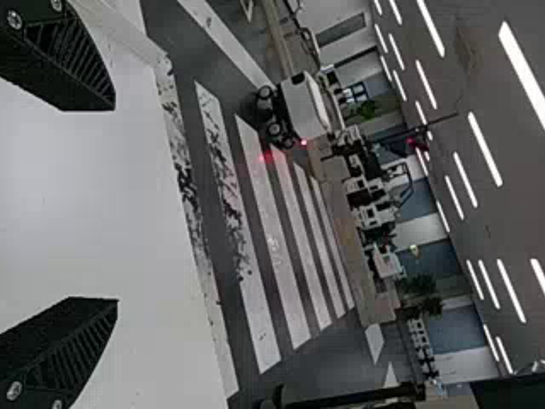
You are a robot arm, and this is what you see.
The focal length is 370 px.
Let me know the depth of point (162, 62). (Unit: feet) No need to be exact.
8 feet

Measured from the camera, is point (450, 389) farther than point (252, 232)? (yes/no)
yes

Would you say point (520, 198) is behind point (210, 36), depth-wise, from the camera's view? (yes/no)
yes

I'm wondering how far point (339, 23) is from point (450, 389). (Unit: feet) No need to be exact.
43 feet

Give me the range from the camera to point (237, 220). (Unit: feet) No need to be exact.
9 feet

